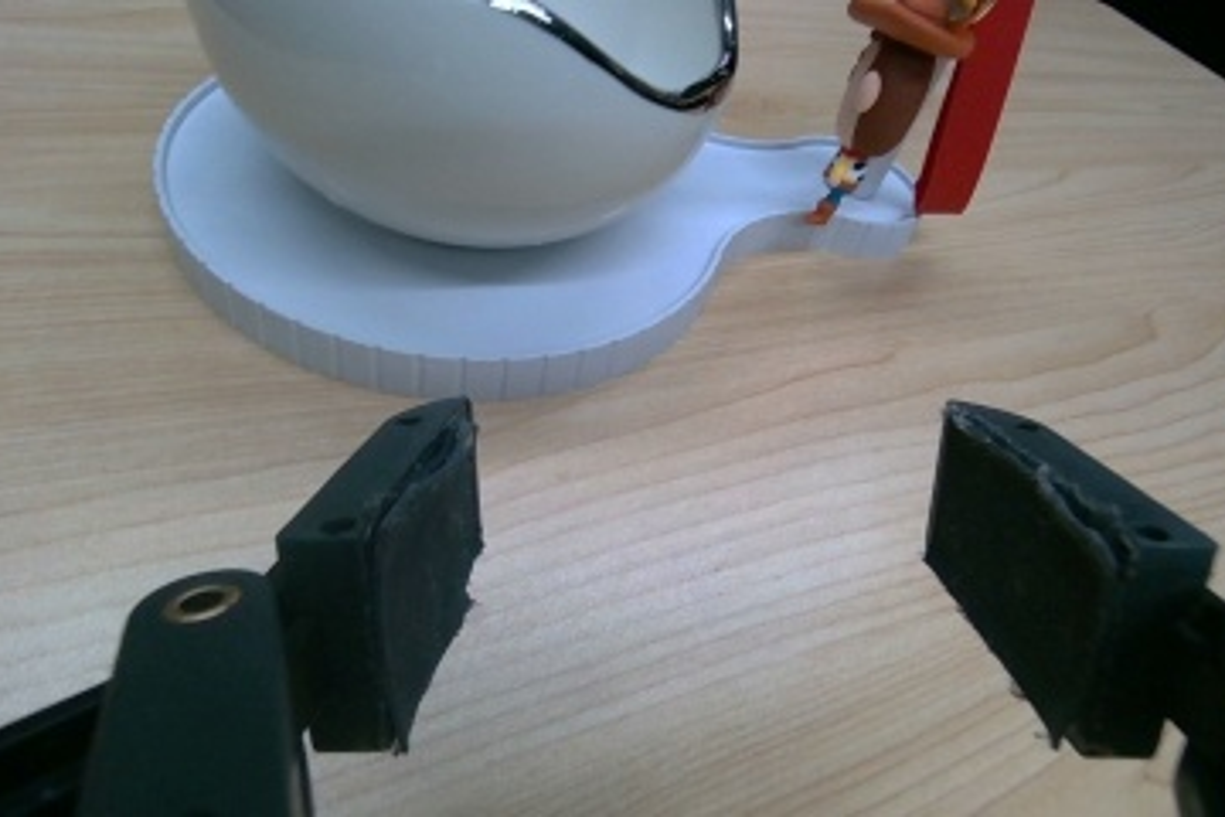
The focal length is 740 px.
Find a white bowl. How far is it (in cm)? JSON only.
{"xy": [484, 120], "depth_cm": 14.9}
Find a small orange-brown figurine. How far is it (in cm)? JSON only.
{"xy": [889, 103], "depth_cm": 21.8}
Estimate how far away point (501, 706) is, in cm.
14.3
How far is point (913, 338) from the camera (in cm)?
24.9
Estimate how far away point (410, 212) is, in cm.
17.2
